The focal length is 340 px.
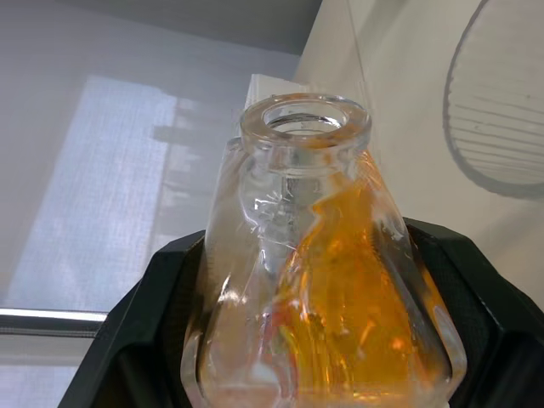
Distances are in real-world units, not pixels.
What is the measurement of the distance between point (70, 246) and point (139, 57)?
473 mm

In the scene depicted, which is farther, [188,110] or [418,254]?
[188,110]

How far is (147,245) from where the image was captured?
0.741m

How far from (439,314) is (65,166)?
31.24 inches

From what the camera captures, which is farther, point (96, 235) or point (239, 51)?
point (239, 51)

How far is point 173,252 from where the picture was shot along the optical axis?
76 mm

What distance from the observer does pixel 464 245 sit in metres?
0.072

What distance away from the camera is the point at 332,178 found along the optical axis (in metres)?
0.084

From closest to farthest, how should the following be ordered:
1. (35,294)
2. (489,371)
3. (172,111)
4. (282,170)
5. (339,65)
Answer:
(489,371) < (282,170) < (339,65) < (35,294) < (172,111)

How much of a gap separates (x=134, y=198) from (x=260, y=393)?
757 mm

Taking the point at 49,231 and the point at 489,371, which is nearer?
the point at 489,371

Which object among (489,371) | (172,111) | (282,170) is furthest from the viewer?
(172,111)

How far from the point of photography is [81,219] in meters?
0.698

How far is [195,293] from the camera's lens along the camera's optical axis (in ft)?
0.243

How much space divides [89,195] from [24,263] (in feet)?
0.573

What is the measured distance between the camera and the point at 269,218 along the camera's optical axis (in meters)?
0.080

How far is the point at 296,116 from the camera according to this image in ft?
0.327

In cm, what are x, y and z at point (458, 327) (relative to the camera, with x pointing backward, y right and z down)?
(-6.5, 3.7, 2.5)

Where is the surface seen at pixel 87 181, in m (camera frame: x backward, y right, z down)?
(-0.721, -0.389, -0.043)

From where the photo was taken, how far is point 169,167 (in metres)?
0.807

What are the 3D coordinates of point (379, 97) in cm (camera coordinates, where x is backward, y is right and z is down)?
(-34.0, 11.3, -10.6)

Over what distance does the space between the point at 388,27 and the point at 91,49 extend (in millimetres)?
728

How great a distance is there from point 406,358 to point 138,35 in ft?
3.117
